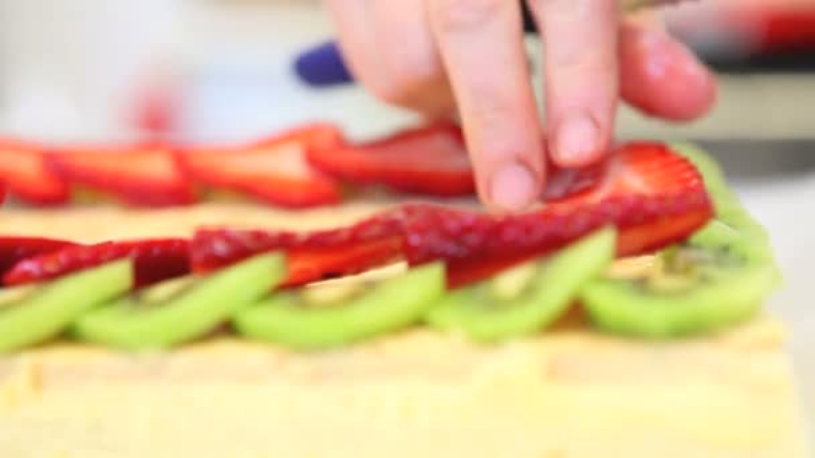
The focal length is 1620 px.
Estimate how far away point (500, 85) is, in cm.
39.6
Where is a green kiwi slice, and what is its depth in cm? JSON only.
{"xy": [343, 311], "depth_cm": 33.3}
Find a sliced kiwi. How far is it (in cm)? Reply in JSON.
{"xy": [182, 307], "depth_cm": 33.6}
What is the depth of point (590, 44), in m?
0.39
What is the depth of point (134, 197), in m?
0.45
